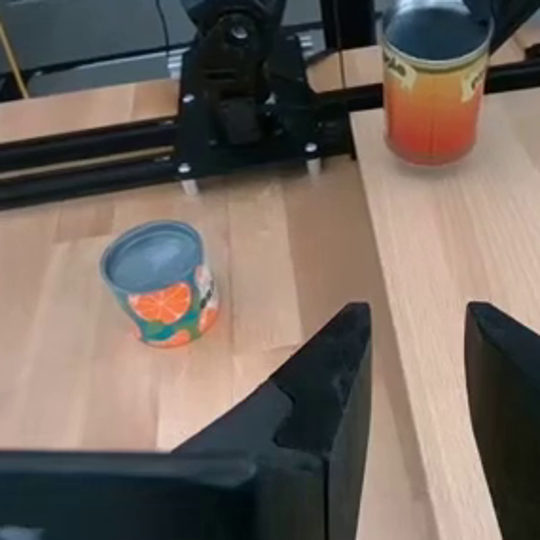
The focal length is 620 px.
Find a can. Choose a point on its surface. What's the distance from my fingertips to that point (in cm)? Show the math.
Where the fingertips would meet: at (414, 325), depth ≈ 11.0 cm
Can: at (434, 42), depth ≈ 36.6 cm
Forward = object depth − fingertip depth = 36.6 − 11.0 = 25.6 cm
Right of the fingertips ≈ 3.6 cm
Down from the fingertips ≈ -12.4 cm
Distance = √(forward² + right² + down²) = √(25.6² + 3.6² + (-12.4)²) = 28.7 cm
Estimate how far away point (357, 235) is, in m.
0.472
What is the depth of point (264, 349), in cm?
40.2
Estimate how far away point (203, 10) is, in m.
0.432
